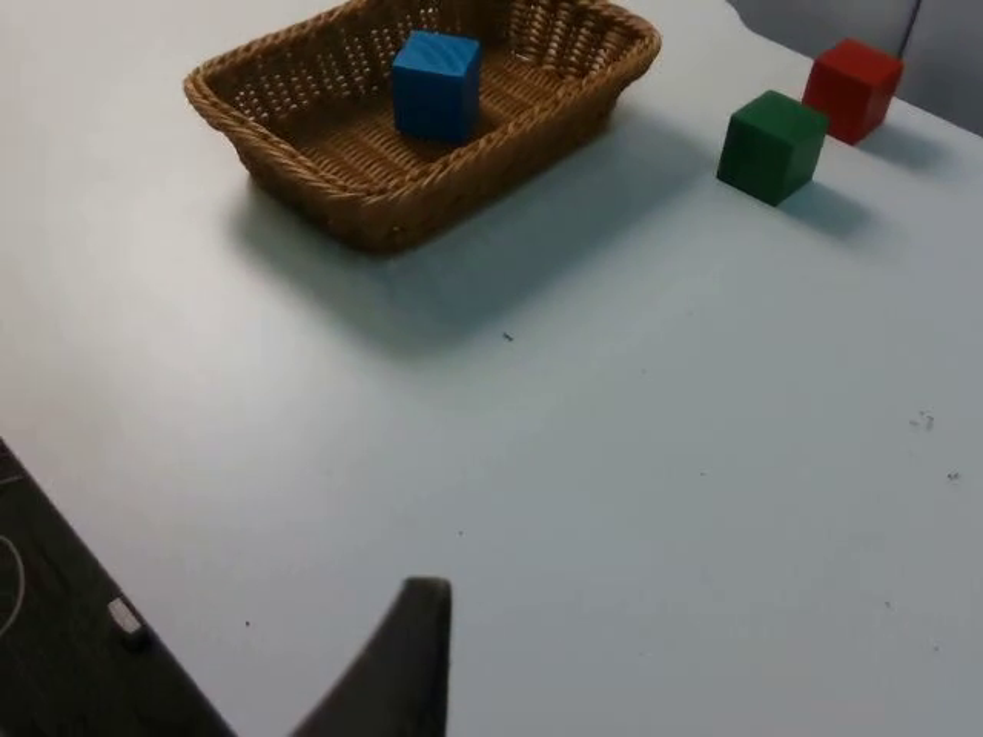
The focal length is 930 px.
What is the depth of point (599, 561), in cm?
45.3
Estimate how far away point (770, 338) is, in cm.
56.4
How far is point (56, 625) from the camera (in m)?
1.304
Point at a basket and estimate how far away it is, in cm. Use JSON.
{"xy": [367, 217], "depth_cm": 54.2}
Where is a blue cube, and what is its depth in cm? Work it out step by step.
Pixel: (433, 86)
Opposite edges: (432, 141), (437, 33)
Span in pixels = sqrt((437 - 432)**2 + (141 - 33)**2) = 108 px
Physical span ~ 7.3 cm
Distance from the camera = focal length * physical span / span in pixels = 930 * 7.3 / 108 = 62.9 cm
